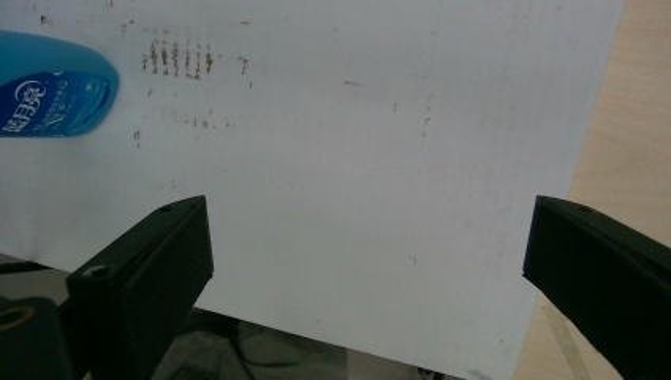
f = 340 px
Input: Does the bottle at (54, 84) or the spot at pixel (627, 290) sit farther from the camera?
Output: The bottle at (54, 84).
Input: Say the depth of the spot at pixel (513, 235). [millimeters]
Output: ~276 mm.
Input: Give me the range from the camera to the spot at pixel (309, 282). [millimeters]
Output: ~318 mm.
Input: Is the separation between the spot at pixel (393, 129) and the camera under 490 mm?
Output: Yep.
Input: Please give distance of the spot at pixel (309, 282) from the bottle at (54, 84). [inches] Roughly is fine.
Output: ~10 in.
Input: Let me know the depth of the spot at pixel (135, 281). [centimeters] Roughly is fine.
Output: ~6 cm.
